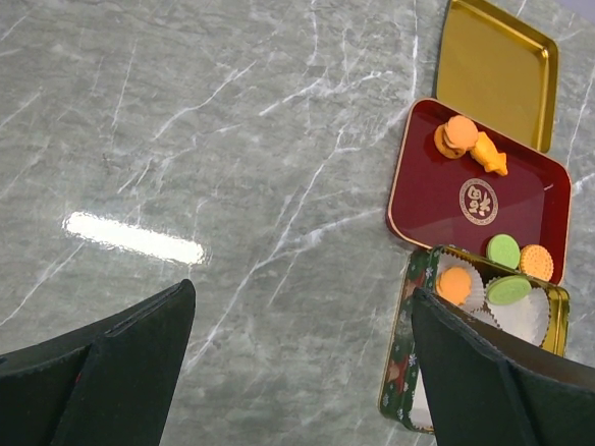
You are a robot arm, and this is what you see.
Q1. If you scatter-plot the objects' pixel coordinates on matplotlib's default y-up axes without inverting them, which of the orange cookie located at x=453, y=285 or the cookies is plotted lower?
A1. the cookies

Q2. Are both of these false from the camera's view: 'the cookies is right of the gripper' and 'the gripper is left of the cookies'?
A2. no

